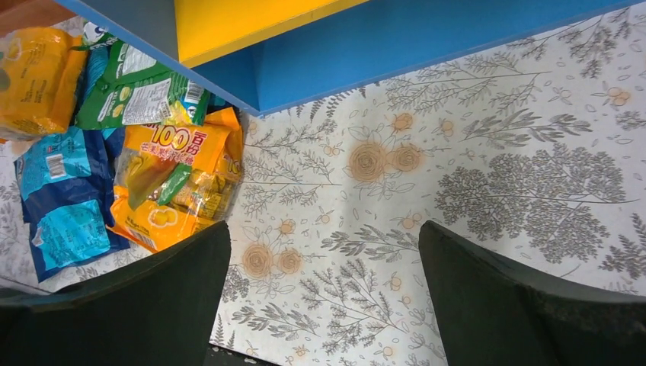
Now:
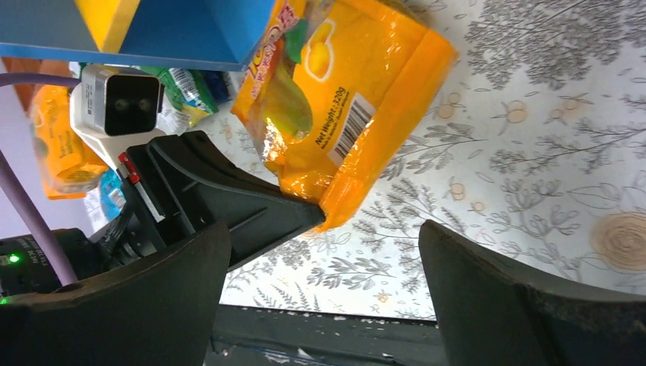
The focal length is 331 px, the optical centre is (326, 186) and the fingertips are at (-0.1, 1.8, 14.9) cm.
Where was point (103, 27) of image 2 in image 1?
[194, 50]
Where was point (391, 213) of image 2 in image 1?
[337, 283]
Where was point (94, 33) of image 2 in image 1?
[179, 47]
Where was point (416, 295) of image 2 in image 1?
[331, 357]
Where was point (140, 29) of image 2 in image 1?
[213, 64]
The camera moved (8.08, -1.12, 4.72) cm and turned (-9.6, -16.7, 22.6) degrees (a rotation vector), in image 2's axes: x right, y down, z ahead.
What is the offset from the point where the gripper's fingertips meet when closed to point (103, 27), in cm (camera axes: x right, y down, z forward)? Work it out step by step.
Match in image 1: (194, 50)
Lens distortion: small
Without the rotation = (194, 50) rotated by (9.6, 16.7, -22.6) degrees = (239, 41)
Disparity in x = 239 - 103 = 136 px
Pixels from centre = 239 - 326 = -87 px
Depth = (focal length · move right - pixels from centre · move ahead) / disparity = (331 · 8.08 - (-87) · 4.72) / 136 = (2674.48 - (-410.64)) / 136 = 3085.12 / 136 = 22.7 cm
Right of the camera ≈ -15.5 cm
Down from the camera ≈ -11.1 cm
From the fingertips = (right, down, depth) - fingertips = (-15.5, -11.1, 22.7) - (-0.1, 1.8, 14.9) = (-15.4, -12.9, 7.8) cm
Between the fingers? no
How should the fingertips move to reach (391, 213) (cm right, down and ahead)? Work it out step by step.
Match in image 1: (337, 283)
Lens distortion: small
Without the rotation = (337, 283) rotated by (9.6, 16.7, -22.6) degrees = (461, 199)
Disparity in x = 461 - 391 = 70 px
Pixels from centre = 461 - 326 = 135 px
Depth = (focal length · move right - pixels from centre · move ahead) / disparity = (331 · 8.08 - 135 · 4.72) / 70 = (2674.48 - 637.2) / 70 = 2037.28 / 70 = 29.1 cm
Right of the camera = (x - centre x) · depth / focal length = (391 - 326) · 29.1 / 331 = 5.7 cm
Down from the camera = (y - centre y) · depth / focal length = (213 - 186) · 29.1 / 331 = 2.4 cm
From the fingertips = (right, down, depth) - fingertips = (5.7, 2.4, 29.1) - (-0.1, 1.8, 14.9) = (5.8, 0.6, 14.2) cm
Between the fingers? no
